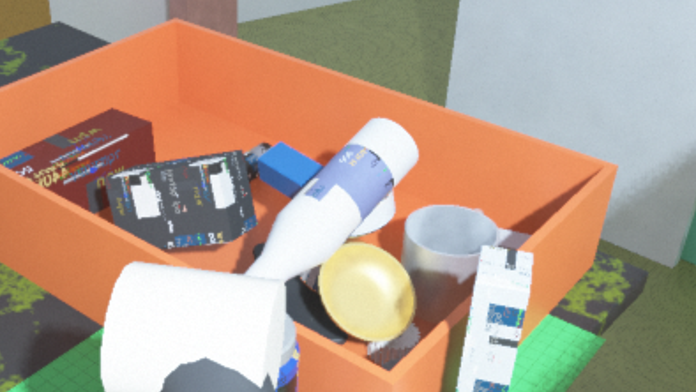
Prompt: Which sits further from the lens, point (636, 232) or the bowl at (366, 292)?
Response: point (636, 232)

Prompt: Which sits further from the lens, the box at (488, 361) or the block at (287, 170)?
Response: the block

Prompt: Which sits further from the lens, point (631, 41) or the mug at (440, 271)?
Response: point (631, 41)

Prompt: Which sits further from the lens, point (246, 263) or point (75, 115)?
Response: point (75, 115)

Prompt: Roughly how far is the mug at (440, 271) from the box at (488, 361) in the actual scene (millimeters)?
Response: 195 mm

Prompt: Looking at this photo, what's the depth of point (6, 253) (millimeters)?
Response: 905 mm

